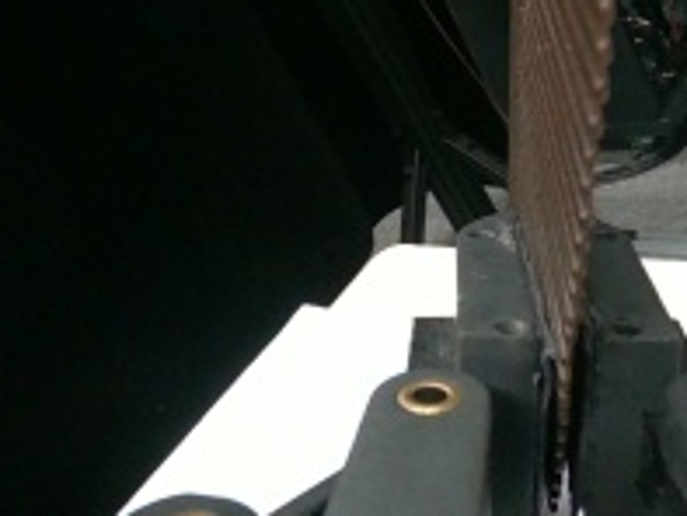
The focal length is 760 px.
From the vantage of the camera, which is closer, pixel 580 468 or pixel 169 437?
pixel 580 468

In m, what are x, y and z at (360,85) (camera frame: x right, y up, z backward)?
(0.038, 0.339, -1.490)

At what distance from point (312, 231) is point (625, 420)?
1454mm

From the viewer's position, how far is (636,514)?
0.08 metres

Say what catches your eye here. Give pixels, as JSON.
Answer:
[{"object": "grater", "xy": [559, 40]}]

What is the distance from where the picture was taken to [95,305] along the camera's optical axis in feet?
4.05

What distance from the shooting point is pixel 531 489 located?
0.08 m

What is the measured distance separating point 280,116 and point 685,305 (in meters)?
1.12

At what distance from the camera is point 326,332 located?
581mm

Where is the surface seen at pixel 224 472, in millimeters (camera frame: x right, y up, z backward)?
(-74, -140, -519)

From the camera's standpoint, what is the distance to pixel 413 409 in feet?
0.23

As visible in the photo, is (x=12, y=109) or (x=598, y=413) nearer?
(x=598, y=413)

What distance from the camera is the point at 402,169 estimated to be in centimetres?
158.0

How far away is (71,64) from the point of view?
120.0 cm

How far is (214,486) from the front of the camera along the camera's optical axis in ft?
1.68

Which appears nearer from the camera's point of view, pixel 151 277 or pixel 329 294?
pixel 151 277

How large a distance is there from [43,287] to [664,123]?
48.29 inches

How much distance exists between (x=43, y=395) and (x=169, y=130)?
0.45m
